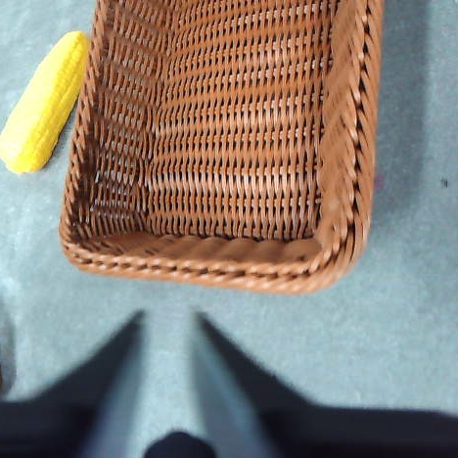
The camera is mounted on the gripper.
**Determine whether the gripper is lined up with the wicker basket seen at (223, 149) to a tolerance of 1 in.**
No.

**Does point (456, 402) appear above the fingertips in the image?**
No.

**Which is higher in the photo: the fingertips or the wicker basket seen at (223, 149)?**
The wicker basket seen at (223, 149).

